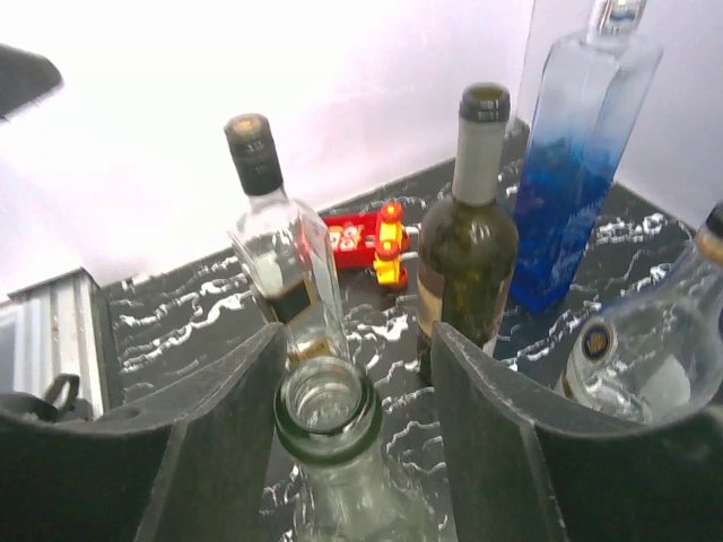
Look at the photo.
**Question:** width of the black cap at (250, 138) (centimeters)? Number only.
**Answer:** 3

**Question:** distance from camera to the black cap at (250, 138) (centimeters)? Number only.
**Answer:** 27

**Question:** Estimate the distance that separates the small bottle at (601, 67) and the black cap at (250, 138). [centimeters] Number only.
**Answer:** 25

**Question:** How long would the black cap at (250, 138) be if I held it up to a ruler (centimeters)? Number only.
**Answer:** 5

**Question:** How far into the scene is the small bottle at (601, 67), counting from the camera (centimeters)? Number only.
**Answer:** 31

